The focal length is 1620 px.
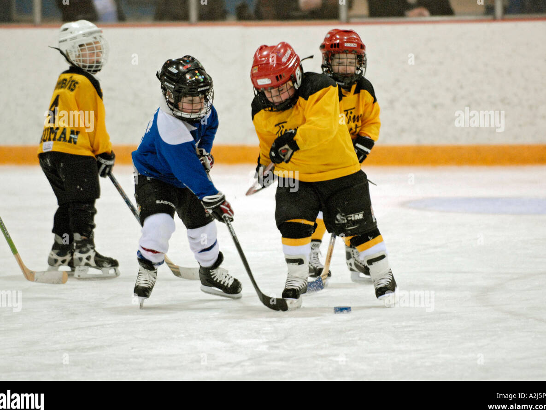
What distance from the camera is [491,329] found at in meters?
5.60

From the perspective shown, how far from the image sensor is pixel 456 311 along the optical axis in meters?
6.19

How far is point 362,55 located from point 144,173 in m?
1.28

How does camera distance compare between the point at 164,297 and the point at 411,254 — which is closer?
the point at 164,297

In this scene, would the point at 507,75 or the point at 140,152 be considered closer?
the point at 140,152

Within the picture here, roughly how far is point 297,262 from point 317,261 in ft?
4.17

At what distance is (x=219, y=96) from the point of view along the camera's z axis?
1836 cm

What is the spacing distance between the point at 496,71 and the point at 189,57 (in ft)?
38.5

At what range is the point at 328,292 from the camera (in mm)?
7114

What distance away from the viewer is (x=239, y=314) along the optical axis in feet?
20.6

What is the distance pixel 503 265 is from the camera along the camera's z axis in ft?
26.2

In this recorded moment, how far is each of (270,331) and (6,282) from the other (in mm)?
2331

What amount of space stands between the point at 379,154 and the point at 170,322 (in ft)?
39.7

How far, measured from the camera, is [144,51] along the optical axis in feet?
60.1

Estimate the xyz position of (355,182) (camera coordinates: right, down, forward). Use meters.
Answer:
(0.33, -0.09, 6.47)

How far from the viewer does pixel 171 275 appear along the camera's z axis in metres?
8.08

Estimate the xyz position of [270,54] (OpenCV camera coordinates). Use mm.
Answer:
(-10, -564, 6061)

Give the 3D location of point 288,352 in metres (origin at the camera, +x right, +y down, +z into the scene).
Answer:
(0.05, 0.46, 5.10)

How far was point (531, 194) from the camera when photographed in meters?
13.3

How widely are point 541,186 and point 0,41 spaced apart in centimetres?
691

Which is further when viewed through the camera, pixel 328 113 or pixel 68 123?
pixel 68 123
